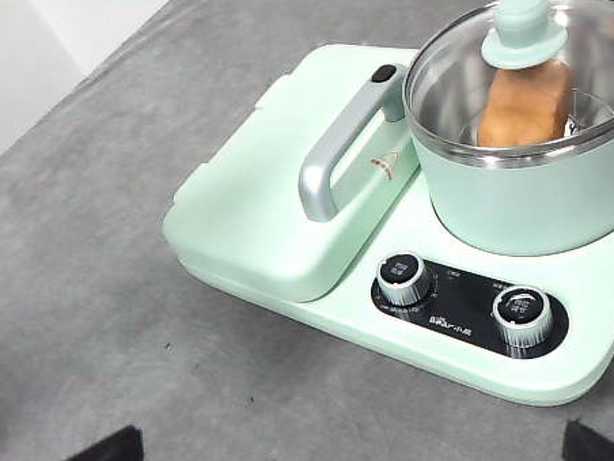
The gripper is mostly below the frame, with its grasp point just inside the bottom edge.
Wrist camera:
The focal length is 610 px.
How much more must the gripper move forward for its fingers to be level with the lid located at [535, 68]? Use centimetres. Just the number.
28.6
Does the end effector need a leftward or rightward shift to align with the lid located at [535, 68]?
right
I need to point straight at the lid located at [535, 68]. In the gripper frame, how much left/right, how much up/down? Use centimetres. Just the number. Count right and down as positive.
(10.9, -6.6)
